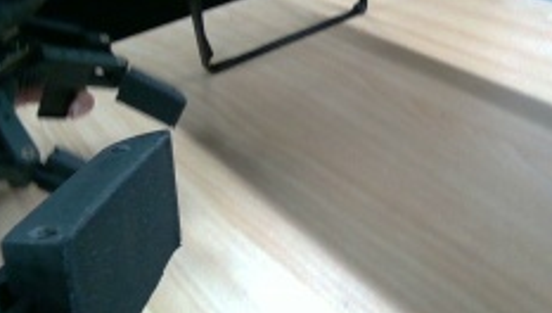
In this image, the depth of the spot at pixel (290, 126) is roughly 39.2 cm.
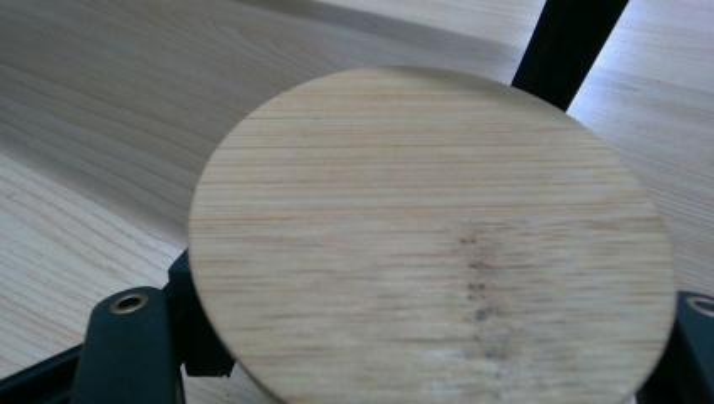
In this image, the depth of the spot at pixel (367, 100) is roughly 6.5 cm.
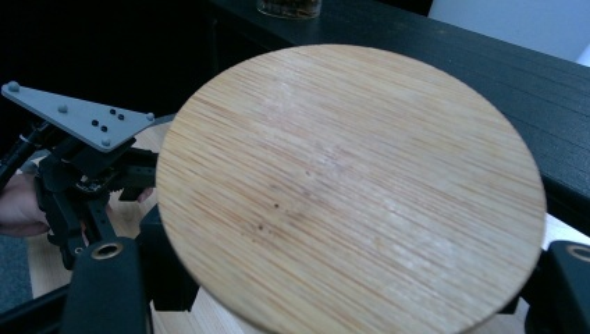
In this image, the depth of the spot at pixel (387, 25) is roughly 29.3 cm.
